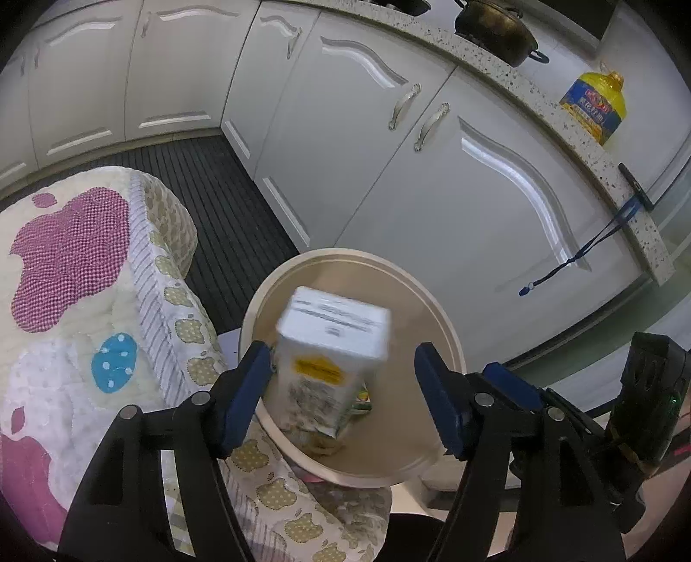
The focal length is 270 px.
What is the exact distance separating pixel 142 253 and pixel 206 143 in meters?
1.14

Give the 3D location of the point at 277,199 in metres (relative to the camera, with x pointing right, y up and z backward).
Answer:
(-0.207, 0.268, -0.800)

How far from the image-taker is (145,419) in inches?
2.42

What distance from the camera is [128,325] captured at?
4.51 inches

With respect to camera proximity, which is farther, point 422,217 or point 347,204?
point 347,204

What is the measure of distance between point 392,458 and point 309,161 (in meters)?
0.66

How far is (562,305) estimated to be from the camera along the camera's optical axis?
0.31 metres

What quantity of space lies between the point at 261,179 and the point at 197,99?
0.54m

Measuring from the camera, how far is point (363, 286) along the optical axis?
1.174 ft

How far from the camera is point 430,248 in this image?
471 mm

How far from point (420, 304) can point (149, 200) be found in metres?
0.35

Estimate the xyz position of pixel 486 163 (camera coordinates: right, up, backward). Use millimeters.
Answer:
(225, 187, -340)

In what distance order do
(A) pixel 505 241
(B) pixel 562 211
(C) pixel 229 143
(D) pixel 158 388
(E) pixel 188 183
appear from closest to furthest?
(D) pixel 158 388 < (B) pixel 562 211 < (A) pixel 505 241 < (E) pixel 188 183 < (C) pixel 229 143

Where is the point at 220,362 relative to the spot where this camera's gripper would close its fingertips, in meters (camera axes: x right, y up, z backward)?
(-0.072, -0.012, -0.011)

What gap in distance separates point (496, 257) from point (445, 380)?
0.37 metres

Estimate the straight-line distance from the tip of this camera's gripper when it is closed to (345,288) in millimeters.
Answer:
232

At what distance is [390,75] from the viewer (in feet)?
1.28

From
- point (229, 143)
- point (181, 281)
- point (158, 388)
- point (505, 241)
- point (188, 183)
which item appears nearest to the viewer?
point (158, 388)

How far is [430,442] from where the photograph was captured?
24.2cm

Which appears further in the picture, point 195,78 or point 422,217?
point 195,78

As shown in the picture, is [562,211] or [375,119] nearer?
[562,211]

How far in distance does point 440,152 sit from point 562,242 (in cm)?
24.8

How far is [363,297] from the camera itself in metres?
0.37

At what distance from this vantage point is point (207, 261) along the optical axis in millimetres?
709

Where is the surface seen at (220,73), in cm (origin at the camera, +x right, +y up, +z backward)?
(-50.3, 86.4, -75.2)

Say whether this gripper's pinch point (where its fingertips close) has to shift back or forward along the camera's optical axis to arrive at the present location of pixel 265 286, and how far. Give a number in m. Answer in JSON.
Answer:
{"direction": "forward", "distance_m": 0.112}

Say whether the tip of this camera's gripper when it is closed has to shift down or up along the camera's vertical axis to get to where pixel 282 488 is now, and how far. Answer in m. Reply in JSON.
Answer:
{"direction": "down", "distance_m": 0.074}
